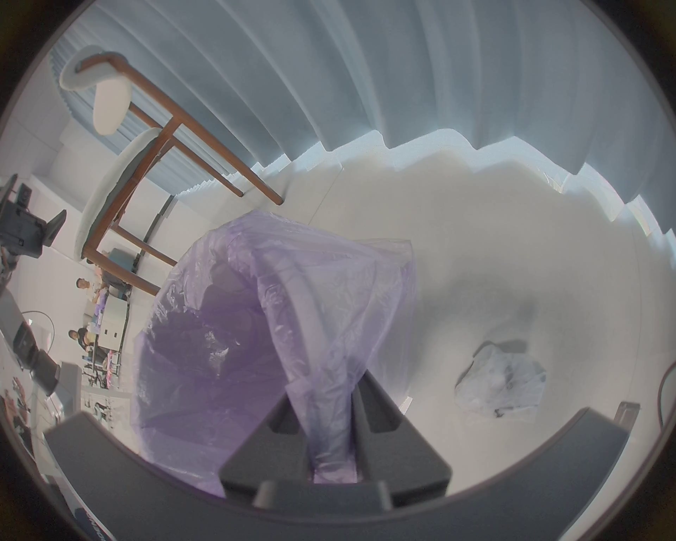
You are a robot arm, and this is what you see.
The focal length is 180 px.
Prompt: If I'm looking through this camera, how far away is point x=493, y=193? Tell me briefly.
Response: Looks like 266 millimetres.

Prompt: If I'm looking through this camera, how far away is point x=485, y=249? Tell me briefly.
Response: Looks like 248 millimetres.

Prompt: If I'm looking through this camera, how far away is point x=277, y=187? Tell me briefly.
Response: Looks like 605 millimetres.

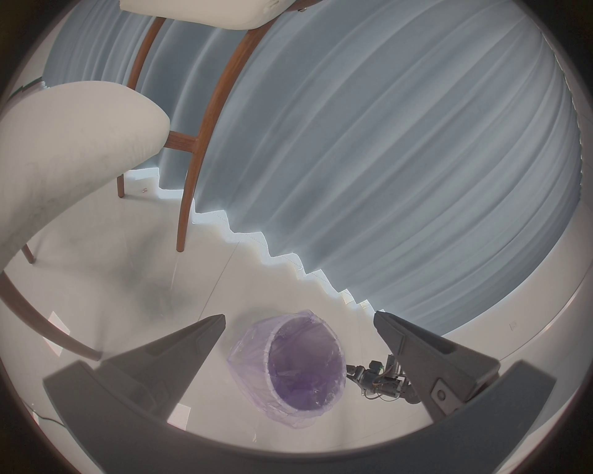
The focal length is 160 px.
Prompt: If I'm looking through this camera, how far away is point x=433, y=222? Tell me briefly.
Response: Looks like 534 millimetres.

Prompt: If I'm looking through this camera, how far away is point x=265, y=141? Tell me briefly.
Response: Looks like 507 millimetres.

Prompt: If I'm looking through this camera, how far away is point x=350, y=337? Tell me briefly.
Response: Looks like 728 millimetres.

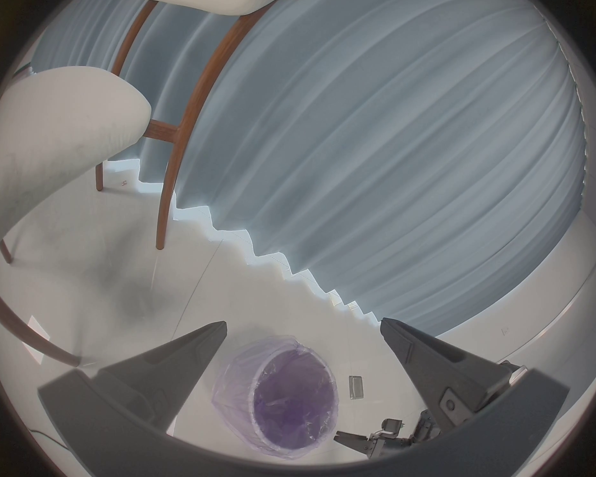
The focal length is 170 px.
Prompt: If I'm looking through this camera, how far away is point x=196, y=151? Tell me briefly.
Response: Looks like 438 millimetres.

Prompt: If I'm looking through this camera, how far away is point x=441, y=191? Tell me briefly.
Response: Looks like 510 millimetres.

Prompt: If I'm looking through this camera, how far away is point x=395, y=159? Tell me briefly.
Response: Looks like 486 millimetres.

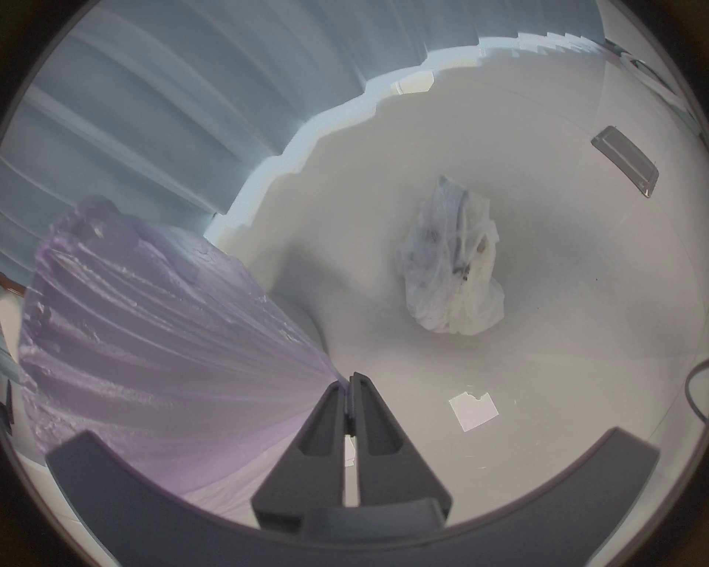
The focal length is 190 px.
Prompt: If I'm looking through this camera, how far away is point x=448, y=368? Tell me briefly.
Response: Looks like 152 millimetres.

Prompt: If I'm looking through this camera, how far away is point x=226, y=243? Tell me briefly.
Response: Looks like 419 millimetres.

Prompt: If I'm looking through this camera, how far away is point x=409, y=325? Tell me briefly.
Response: Looks like 180 millimetres.

